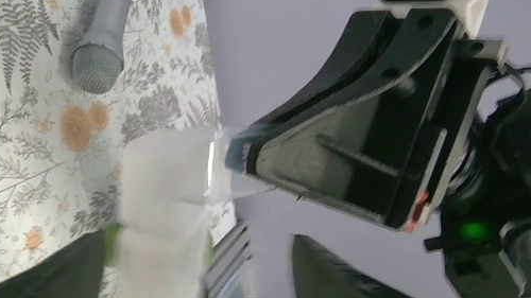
Suppose the container at (158, 244) gets nudged to the left in the picture; would it end up more centred?
=> no
Suppose the gripper grabbed at its current spot and missed the grey microphone at (105, 20); from the camera's view, was the grey microphone at (105, 20) to the right or left of the miss?
=> left
With the camera's leftward direction counted as positive, is the sideways correction the gripper needs to line up with the grey microphone at (105, 20) positive or negative?
=> positive
